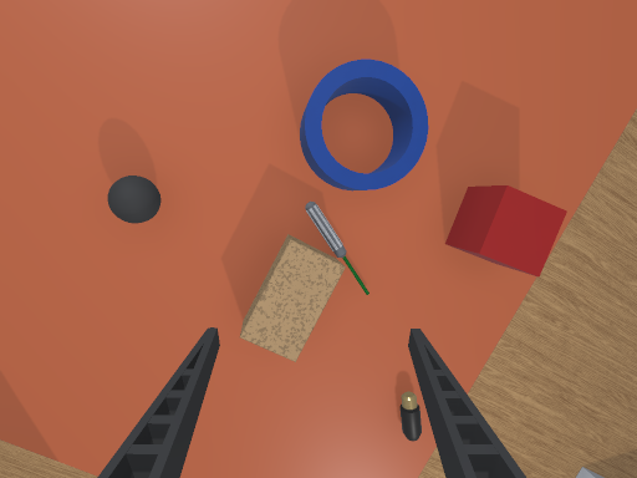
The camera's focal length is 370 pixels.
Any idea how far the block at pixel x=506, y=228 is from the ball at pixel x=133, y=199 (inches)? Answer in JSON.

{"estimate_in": 12.1}

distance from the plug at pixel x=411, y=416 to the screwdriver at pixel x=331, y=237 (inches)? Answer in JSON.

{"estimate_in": 7.8}

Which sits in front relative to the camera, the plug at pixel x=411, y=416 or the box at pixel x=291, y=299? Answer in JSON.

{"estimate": "box"}

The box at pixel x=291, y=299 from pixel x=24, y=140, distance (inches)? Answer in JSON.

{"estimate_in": 10.3}

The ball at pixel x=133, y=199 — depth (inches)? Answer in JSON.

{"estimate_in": 11.3}

